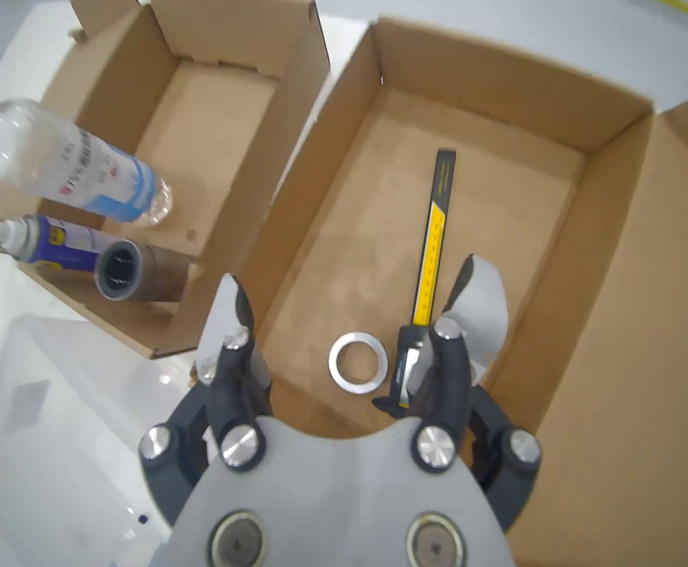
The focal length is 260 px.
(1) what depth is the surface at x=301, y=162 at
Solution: Somewhere near 19.6 cm.
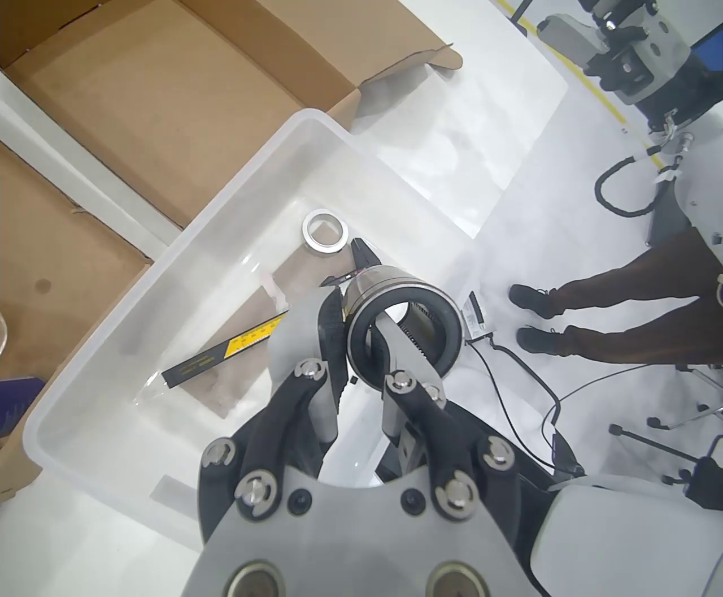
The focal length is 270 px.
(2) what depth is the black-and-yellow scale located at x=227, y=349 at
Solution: Somewhere near 25.0 cm.
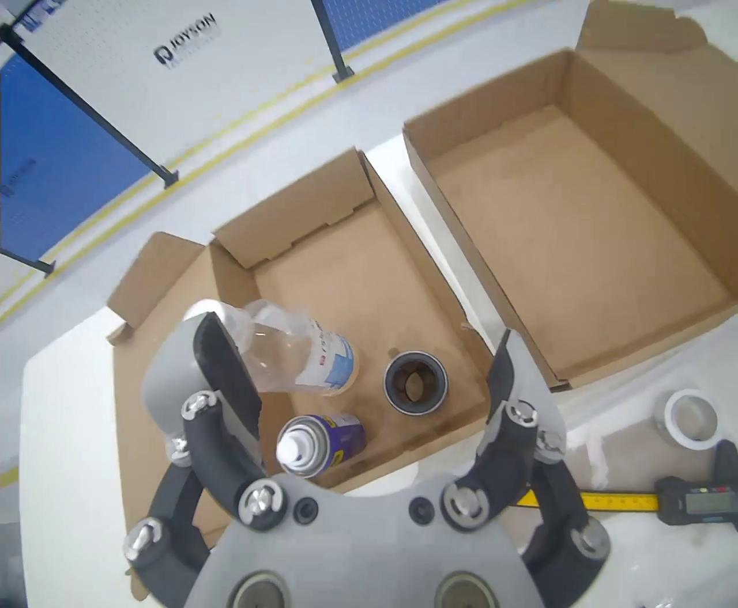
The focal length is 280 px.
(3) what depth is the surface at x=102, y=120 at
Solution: Somewhere near 160.4 cm.
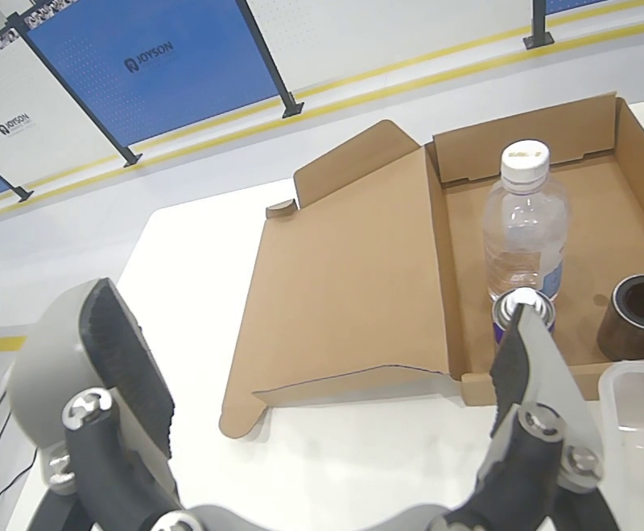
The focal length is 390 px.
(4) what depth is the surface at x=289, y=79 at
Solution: Somewhere near 254.1 cm.
